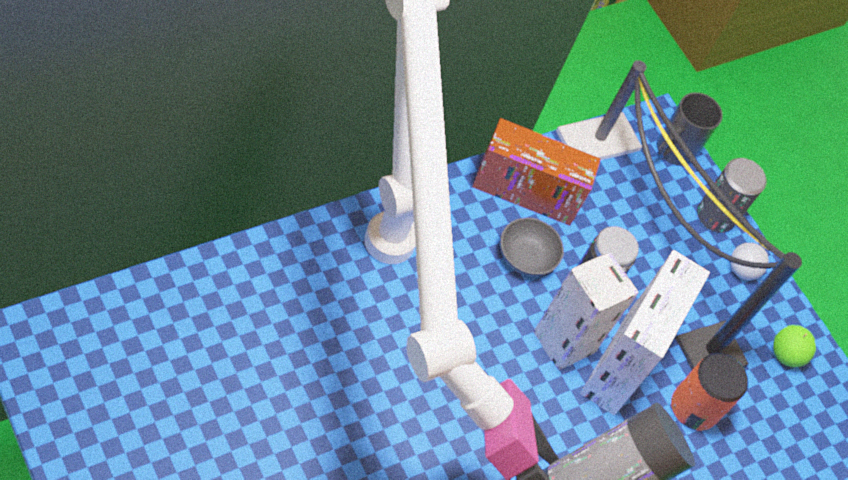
Given the bowl at (531, 246) and the box at (645, 333), return the one closer to the camera.
(A) the box (B) the bowl
A
From the camera, how far is the point at (698, 75)?
(A) 3.49 meters (B) 33.60 meters (C) 7.43 meters (D) 15.80 meters
A
How far does the point at (225, 460) lie from the point of view of this shot?
(A) 4.29 meters (B) 1.71 meters (C) 6.79 meters (D) 2.71 meters
B
Work out how far the point at (571, 191) is from the camera's viewpoint.
(A) 0.35 meters (B) 1.10 meters (C) 1.94 meters (D) 0.62 meters
C
Now find how far the point at (698, 75) is from the point at (513, 442).
(A) 2.18 meters (B) 4.31 meters
A
